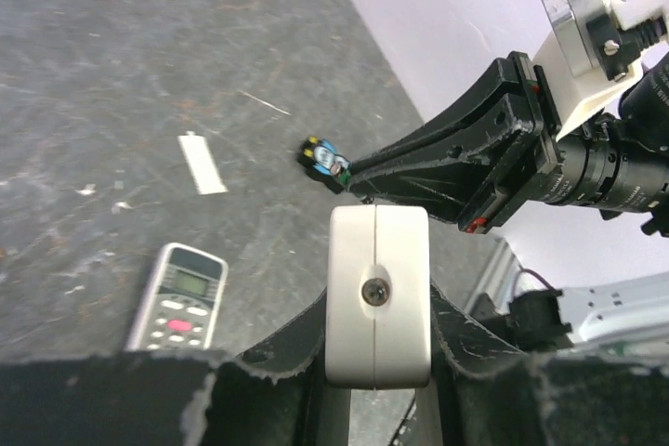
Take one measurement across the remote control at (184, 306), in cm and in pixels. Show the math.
True size ≈ 5.5 cm
Edge pixels: (144, 293), (216, 317)
Size in pixels = √((216 - 144)² + (317 - 293)²) = 76 px
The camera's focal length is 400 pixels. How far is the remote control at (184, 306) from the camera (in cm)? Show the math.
Distance from the camera = focal length × true size / size in pixels = 400 × 5.5 / 76 = 28.9 cm
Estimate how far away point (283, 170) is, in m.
0.46
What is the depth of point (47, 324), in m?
0.26
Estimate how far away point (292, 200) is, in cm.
45.2
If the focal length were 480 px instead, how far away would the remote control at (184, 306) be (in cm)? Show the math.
Distance from the camera = focal length × true size / size in pixels = 480 × 5.5 / 76 = 34.7 cm
